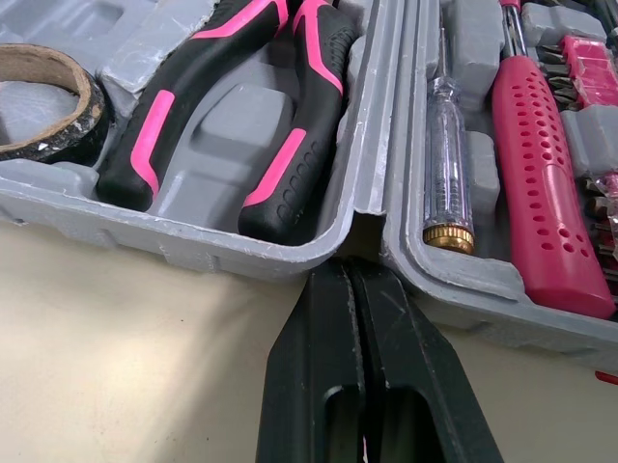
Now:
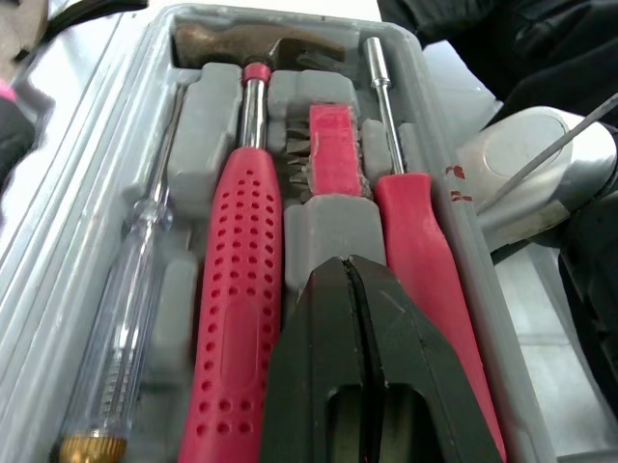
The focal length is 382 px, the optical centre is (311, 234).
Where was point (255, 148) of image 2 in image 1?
[526, 58]
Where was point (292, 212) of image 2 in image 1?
[570, 114]
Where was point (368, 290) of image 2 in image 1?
on the gripper
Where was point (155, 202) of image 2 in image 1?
[452, 81]
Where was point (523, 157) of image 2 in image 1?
out of view
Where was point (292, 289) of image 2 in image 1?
[576, 175]
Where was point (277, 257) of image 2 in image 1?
[564, 145]
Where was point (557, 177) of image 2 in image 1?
out of view
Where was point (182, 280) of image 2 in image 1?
[485, 145]
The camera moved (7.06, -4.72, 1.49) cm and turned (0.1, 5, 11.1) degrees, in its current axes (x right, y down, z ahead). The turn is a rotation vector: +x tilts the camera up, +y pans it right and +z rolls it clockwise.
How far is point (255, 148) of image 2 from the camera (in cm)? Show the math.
Match in image 1: (526, 58)
Lens distortion: small
Without the rotation = (526, 58) rotated by (-0.1, -5, -11.1) degrees = (449, 32)
Parallax in x = 449 - 255 = 194 px
Pixels from centre = 449 - 311 = 138 px
Depth = (focal length × move right - pixels from centre × move ahead) / parallax = (382 × 7.06 - 138 × 1.49) / 194 = (2696.92 - 205.62) / 194 = 2491.3 / 194 = 12.8 cm
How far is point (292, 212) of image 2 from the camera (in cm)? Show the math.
Match in image 1: (570, 114)
Lens distortion: small
Without the rotation = (570, 114) rotated by (-0.1, -5, -11.1) degrees = (498, 79)
Parallax in x = 498 - 292 = 206 px
Pixels from centre = 498 - 311 = 187 px
Depth = (focal length × move right - pixels from centre × move ahead) / parallax = (382 × 7.06 - 187 × 1.49) / 206 = (2696.92 - 278.63) / 206 = 2418.29 / 206 = 11.7 cm
